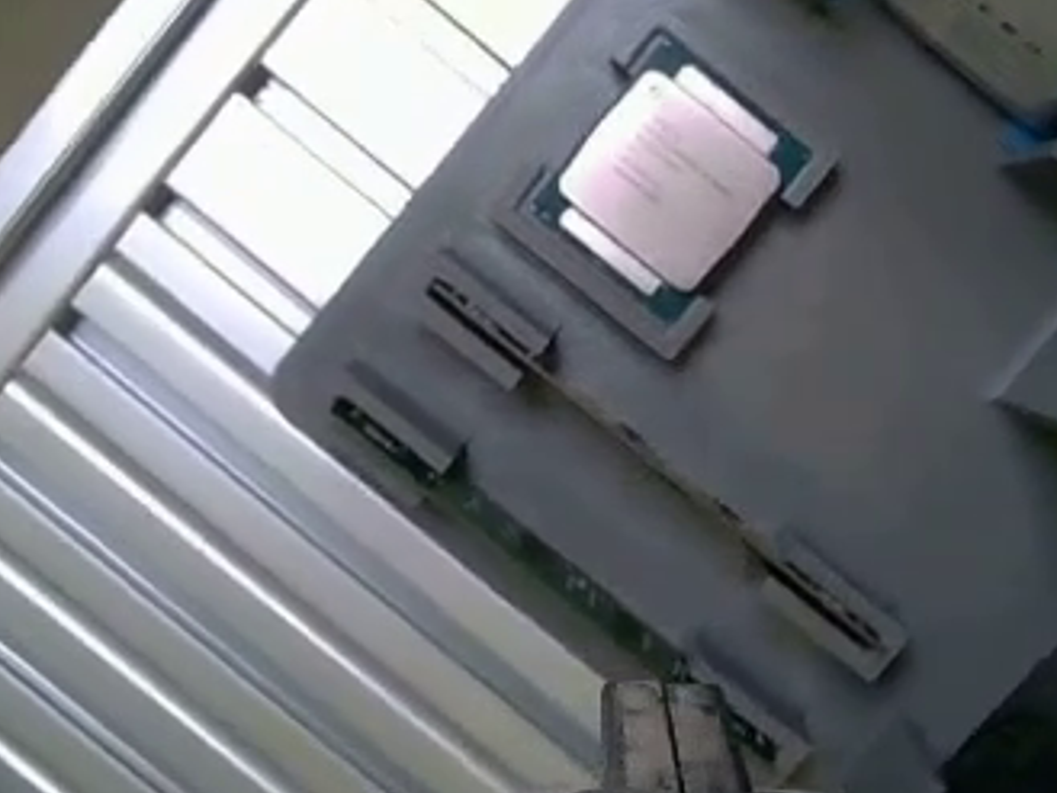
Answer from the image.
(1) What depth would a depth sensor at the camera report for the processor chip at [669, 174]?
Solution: approximately 30.0 cm
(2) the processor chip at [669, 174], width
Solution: approximately 4.3 cm
